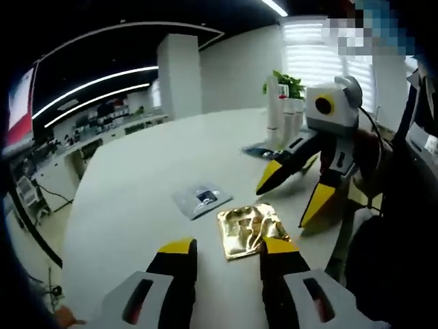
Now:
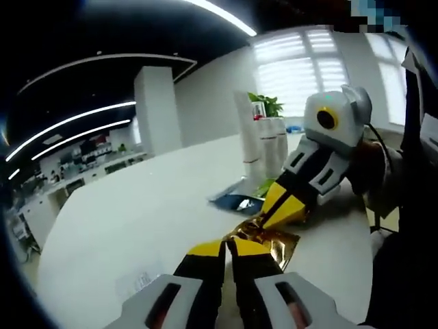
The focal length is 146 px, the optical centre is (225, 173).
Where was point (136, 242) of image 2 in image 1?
[187, 172]
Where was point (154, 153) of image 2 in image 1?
[175, 116]
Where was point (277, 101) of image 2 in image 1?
[300, 83]
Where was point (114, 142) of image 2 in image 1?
[132, 105]
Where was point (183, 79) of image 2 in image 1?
[208, 48]
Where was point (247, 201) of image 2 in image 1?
[269, 153]
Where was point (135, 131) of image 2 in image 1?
[155, 94]
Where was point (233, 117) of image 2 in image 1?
[256, 90]
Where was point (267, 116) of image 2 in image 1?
[290, 95]
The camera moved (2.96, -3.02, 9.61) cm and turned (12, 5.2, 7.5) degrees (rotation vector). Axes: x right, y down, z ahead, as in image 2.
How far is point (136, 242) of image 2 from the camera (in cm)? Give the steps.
Match in image 1: (187, 172)
Lens distortion: too large to triangulate
Estimated depth ≈ 15.3 cm
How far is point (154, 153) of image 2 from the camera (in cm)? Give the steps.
Match in image 1: (175, 116)
Lens distortion: too large to triangulate
Estimated depth ≈ 250.1 cm
